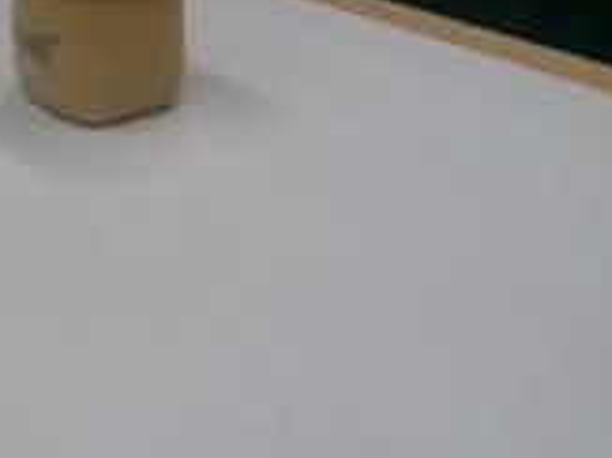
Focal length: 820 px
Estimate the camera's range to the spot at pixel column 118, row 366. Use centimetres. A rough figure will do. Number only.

22

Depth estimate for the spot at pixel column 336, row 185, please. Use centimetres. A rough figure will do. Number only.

32

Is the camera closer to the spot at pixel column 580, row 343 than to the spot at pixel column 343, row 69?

Yes

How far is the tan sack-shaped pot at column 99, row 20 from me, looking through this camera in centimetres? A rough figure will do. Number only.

32

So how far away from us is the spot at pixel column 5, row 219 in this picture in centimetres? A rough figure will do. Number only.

28

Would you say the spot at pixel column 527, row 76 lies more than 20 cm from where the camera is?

Yes

